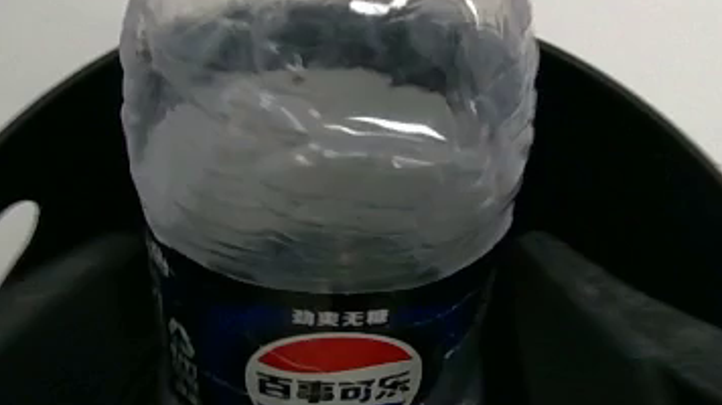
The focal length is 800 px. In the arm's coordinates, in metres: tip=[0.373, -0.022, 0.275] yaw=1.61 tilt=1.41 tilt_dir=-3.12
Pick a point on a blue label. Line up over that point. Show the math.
Blue label: at (305, 379)
Where the gripper would land: (323, 249)
Offset right in the picture ≈ -0.003 m
Offset up in the picture ≈ -0.028 m
Picture right, in the arm's axes = (cos(yaw), sin(yaw)) = (cos(1.61), sin(1.61)) = (-0.039, 0.999)
Picture up, in the arm's axes = (-sin(yaw), cos(yaw)) = (-0.999, -0.039)
Move = offset right × picture right + offset up × picture up = -0.003 × (-0.039, 0.999) + (-0.028) × (-0.999, -0.039) = (0.028, -0.002) m
New position = tip + move = (0.373, -0.022) + (0.028, -0.002) = (0.401, -0.024) m
Distance to move = √(0.028² + (-0.002)²) = 0.028 m
Lined up before the move (within 0.02 m)? 0.028 ≥ 0.02, so no
